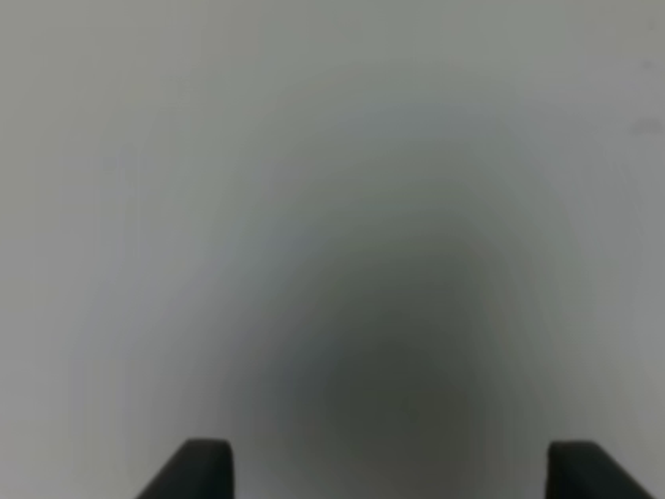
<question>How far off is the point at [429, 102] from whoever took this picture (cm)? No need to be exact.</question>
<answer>~34 centimetres</answer>
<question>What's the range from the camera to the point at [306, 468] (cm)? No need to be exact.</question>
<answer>~29 centimetres</answer>
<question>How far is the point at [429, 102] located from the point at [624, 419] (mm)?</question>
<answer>~128 millimetres</answer>
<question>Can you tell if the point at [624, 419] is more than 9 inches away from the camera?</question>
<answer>yes</answer>
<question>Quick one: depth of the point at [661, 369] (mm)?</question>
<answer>~298 millimetres</answer>
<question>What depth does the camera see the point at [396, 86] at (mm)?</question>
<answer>~345 millimetres</answer>
